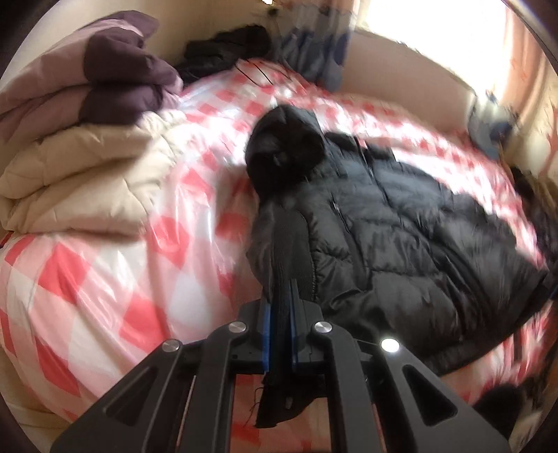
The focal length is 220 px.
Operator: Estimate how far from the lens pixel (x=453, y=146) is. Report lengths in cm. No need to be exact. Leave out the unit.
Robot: 74
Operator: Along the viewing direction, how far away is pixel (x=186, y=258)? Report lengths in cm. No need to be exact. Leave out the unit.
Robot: 24
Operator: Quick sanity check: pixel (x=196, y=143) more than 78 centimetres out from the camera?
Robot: no
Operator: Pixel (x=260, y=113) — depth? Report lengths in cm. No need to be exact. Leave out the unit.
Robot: 59
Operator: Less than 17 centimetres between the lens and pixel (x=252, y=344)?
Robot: yes
